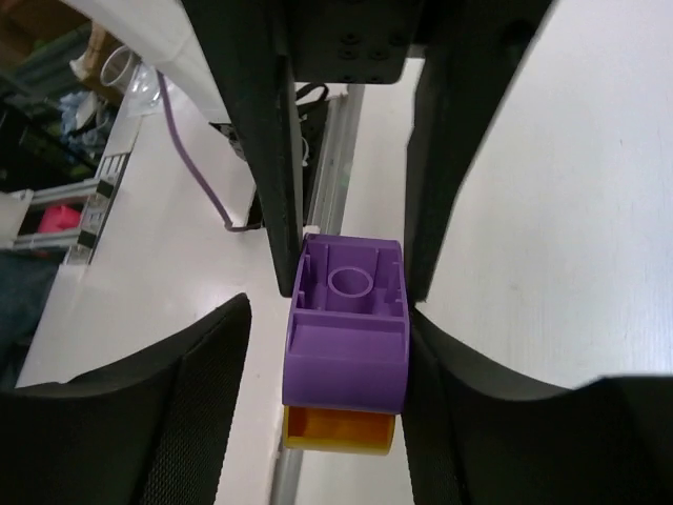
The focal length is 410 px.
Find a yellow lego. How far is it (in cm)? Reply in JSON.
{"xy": [342, 431], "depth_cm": 12.4}
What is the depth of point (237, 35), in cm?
8.8
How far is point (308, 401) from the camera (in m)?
0.107
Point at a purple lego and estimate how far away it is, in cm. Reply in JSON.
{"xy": [347, 326], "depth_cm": 11.0}
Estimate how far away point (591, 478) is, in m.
0.039
